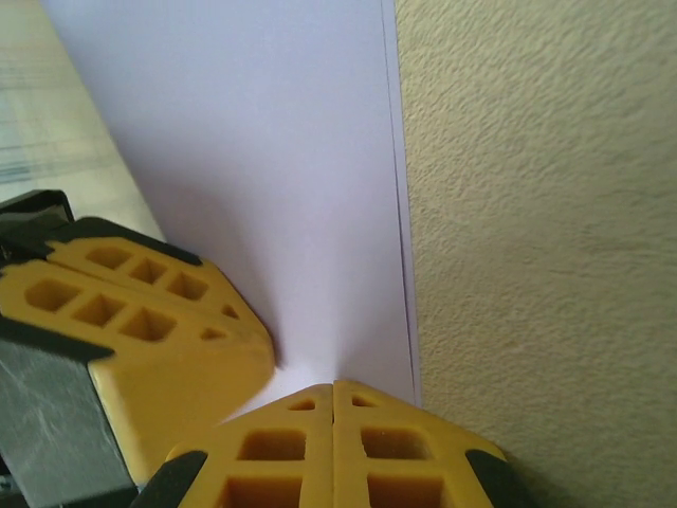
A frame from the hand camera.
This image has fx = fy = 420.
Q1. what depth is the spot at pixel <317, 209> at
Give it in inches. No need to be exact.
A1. 3 inches, roughly.

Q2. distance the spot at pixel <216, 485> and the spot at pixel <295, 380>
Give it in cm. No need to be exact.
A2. I get 6 centimeters.

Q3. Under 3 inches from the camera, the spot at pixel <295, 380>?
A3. no

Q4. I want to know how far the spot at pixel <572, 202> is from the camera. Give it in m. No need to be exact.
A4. That's 0.05 meters.

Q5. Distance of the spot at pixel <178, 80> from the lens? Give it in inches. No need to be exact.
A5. It's roughly 4 inches from the lens.

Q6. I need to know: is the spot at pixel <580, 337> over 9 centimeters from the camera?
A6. no

